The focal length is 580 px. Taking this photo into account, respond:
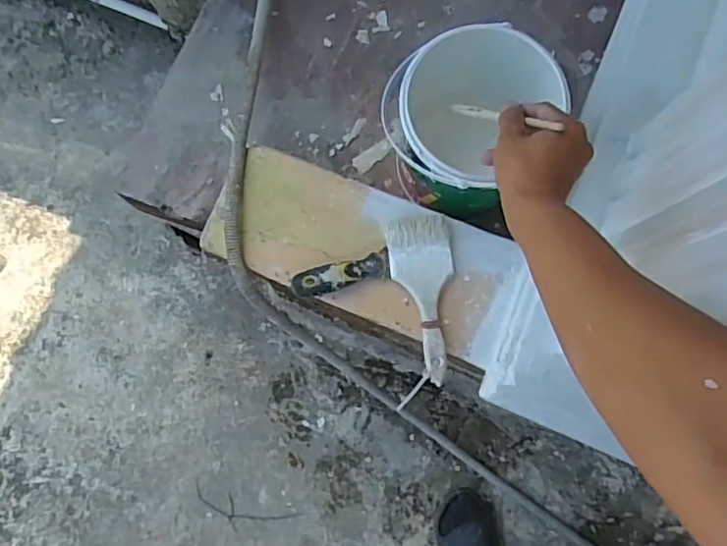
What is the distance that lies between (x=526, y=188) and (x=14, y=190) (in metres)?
1.171

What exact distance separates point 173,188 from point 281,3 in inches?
12.69

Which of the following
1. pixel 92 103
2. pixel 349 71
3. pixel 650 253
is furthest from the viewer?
pixel 92 103

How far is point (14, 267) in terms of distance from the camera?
3.941 ft

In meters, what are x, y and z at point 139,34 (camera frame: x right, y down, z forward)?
(-0.501, -0.532, 1.291)

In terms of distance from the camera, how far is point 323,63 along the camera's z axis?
843 mm

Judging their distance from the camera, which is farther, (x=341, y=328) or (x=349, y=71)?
(x=341, y=328)

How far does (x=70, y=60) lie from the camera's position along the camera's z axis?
1.293 meters

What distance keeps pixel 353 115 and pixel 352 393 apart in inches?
22.04

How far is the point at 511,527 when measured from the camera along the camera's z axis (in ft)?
3.637

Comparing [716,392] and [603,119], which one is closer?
[716,392]

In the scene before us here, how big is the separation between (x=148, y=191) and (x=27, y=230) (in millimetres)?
583

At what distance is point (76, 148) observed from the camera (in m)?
1.245

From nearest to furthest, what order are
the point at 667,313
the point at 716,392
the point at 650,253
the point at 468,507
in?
the point at 716,392, the point at 667,313, the point at 650,253, the point at 468,507

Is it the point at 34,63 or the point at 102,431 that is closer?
the point at 102,431

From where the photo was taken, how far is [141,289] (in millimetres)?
1186

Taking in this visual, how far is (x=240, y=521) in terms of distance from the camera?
109.7 centimetres

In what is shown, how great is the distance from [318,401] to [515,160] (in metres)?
0.779

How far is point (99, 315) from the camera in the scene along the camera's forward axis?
1177 millimetres

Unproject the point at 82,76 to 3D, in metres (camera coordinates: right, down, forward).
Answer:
(-0.625, -0.437, 1.284)

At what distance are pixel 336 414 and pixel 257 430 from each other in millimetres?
156

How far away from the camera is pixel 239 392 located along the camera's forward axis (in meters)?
1.142

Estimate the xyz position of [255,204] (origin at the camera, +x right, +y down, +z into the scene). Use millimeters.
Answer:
(-133, -84, 713)
